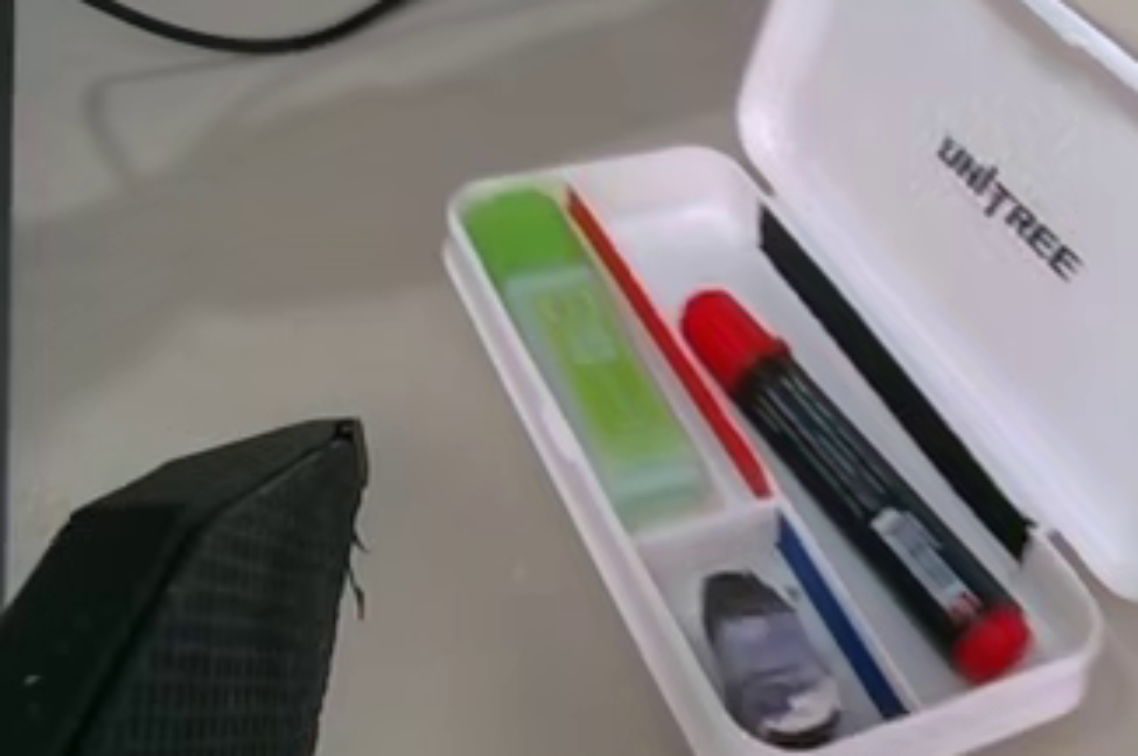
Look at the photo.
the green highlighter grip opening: 2.3 centimeters.
